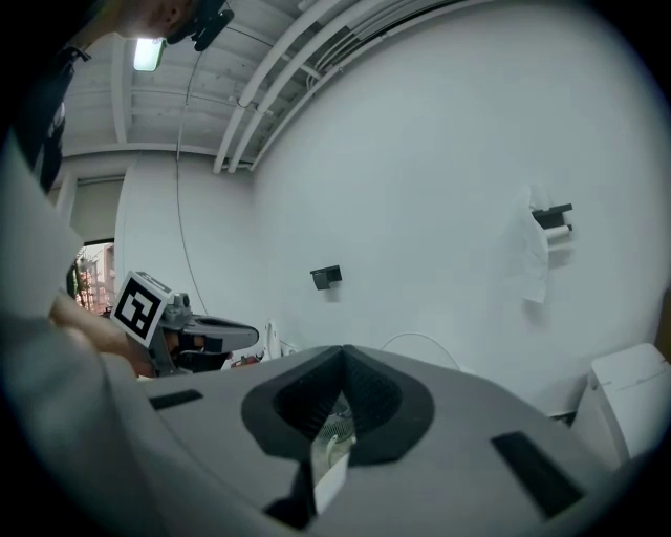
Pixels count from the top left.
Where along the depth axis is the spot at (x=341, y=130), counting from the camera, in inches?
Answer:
33.4 inches
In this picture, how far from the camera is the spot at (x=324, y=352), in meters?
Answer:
0.097 meters
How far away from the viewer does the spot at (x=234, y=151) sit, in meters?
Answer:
1.546 meters
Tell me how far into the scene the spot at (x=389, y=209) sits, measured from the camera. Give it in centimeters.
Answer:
74.1 centimeters
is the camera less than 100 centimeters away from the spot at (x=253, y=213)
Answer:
no
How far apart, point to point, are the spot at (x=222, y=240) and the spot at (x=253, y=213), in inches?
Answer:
21.2 inches
